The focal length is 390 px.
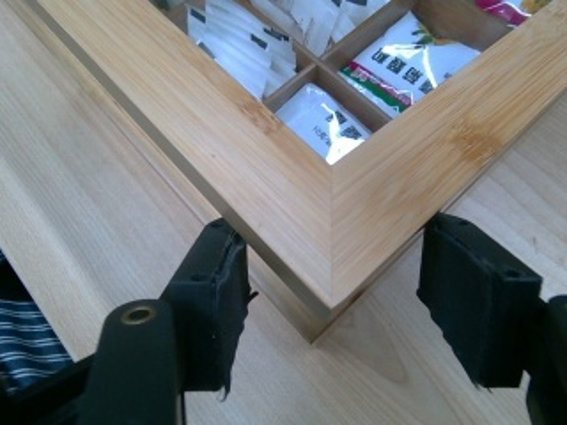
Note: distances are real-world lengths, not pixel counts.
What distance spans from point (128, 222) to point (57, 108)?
100 millimetres

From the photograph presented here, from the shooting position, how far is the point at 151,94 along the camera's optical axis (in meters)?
0.10

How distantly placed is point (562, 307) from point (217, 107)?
0.274 ft

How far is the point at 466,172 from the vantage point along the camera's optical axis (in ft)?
0.30

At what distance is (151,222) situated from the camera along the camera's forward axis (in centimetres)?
22.5

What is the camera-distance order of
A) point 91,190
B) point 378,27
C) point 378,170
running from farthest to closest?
point 91,190
point 378,27
point 378,170

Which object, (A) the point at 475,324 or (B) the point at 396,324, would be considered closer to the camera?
(A) the point at 475,324

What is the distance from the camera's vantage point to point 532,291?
0.07 metres

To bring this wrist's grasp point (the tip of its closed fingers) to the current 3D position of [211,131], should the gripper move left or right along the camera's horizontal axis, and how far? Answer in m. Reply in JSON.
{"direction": "left", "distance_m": 0.031}

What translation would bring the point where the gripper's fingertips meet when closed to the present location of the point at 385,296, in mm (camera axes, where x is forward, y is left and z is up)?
(87, -39, -37)

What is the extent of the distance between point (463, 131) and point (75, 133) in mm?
238

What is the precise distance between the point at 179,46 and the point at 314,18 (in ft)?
0.33

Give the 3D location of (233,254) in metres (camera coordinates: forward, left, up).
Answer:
(0.082, 0.011, -0.009)

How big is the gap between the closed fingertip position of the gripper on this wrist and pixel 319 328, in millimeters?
99

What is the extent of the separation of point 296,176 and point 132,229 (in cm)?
16.3

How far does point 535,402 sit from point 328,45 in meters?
0.16

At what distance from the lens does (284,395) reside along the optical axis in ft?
0.61

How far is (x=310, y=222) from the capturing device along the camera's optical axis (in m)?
0.09

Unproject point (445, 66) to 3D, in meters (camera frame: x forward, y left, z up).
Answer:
(0.161, -0.070, 0.063)

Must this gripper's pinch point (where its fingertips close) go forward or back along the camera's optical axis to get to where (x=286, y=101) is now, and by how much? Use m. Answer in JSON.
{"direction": "forward", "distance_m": 0.050}

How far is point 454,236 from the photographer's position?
8.2 centimetres

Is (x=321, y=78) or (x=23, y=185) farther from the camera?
(x=23, y=185)

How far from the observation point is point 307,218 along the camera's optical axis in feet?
0.28

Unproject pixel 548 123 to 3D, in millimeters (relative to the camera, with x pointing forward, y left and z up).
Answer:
(223, -160, 54)

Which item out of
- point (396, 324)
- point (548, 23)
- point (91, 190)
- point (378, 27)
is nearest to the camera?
point (548, 23)

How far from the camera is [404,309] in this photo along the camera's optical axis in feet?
0.64
